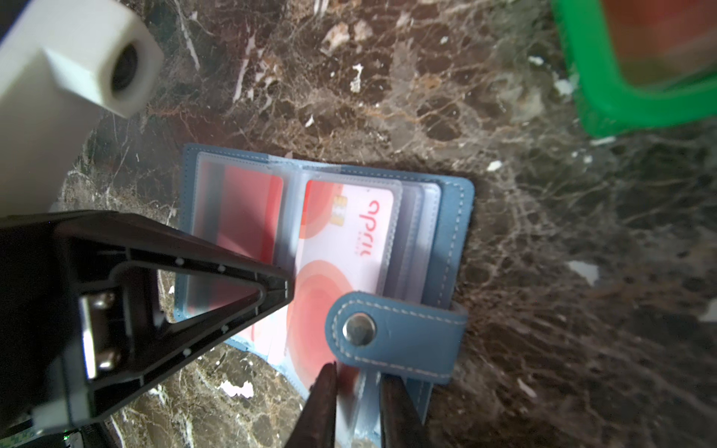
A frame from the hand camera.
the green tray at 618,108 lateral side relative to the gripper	Right.
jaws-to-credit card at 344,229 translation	Left by 0.5 centimetres, up by 3.8 centimetres, forward by 3.8 centimetres.
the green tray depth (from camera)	4.6 centimetres.
